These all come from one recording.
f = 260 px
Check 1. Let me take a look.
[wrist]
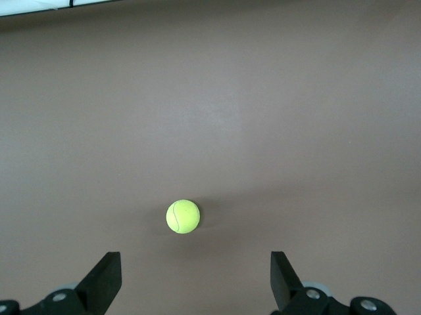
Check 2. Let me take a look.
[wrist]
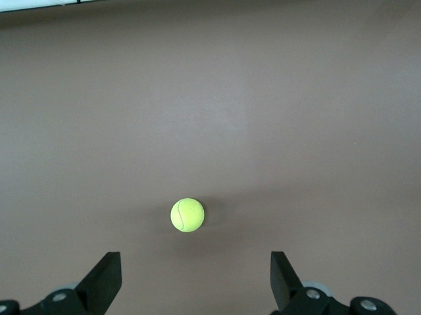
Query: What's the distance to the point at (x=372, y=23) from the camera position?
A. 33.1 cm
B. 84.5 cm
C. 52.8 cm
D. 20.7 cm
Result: C
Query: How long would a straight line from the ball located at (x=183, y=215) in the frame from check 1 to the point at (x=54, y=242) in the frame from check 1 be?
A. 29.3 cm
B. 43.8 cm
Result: A
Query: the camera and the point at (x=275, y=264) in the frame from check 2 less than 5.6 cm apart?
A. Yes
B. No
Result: B
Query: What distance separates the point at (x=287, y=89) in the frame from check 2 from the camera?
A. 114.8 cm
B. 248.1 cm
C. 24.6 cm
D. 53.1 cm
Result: D
